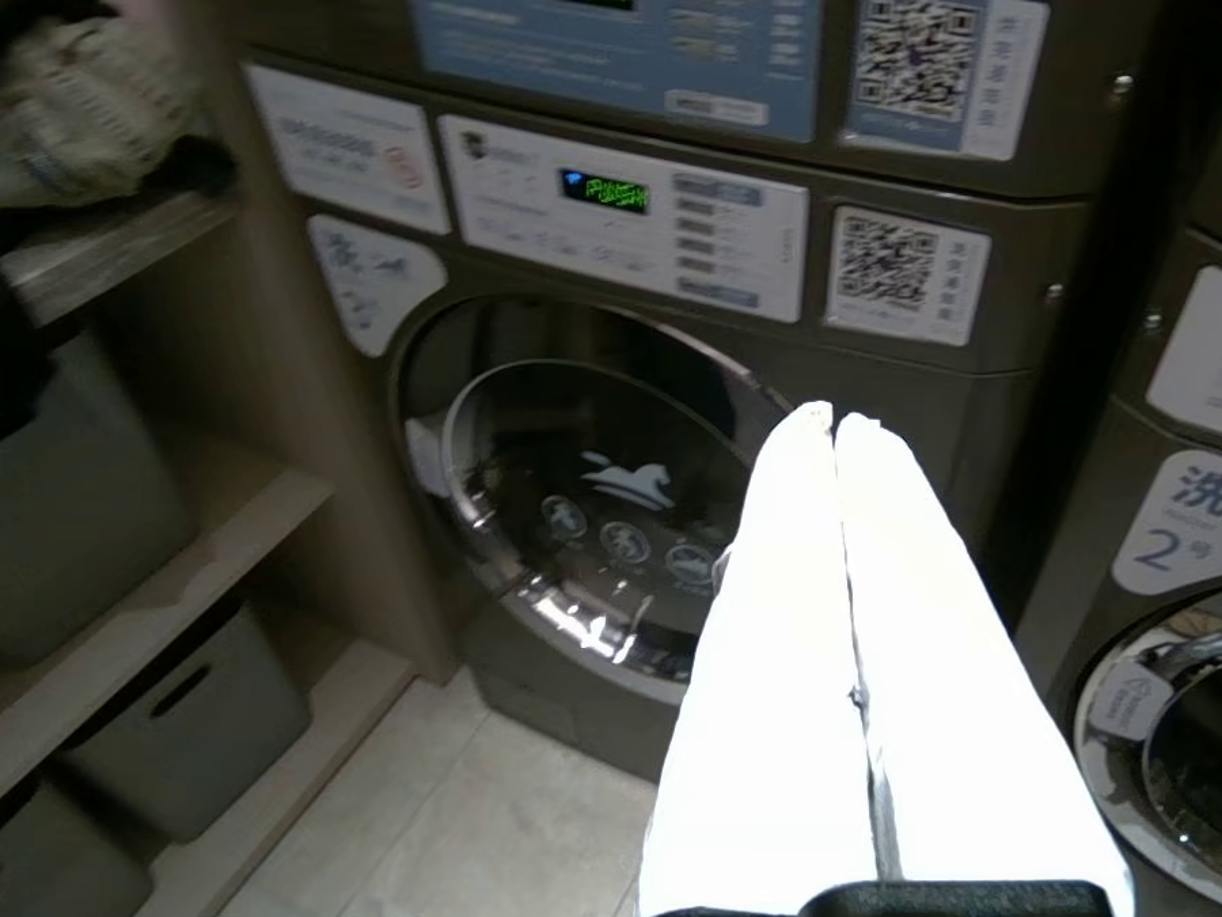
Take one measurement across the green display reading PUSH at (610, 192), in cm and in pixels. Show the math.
Real span ≈ 6.3 cm
Edges: (561, 182), (646, 200)
Span in pixels = √((646 - 561)² + (200 - 182)²) = 87 px
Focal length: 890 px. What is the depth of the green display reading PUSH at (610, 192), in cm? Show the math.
Distance = focal length × real span / span in pixels = 890 × 6.3 / 87 = 64.4 cm
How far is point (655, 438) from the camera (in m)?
0.786
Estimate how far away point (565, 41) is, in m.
0.546
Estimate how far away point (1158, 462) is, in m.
0.606
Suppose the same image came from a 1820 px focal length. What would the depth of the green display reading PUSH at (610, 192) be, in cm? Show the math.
Distance = focal length × real span / span in pixels = 1820 × 6.3 / 87 = 131.8 cm
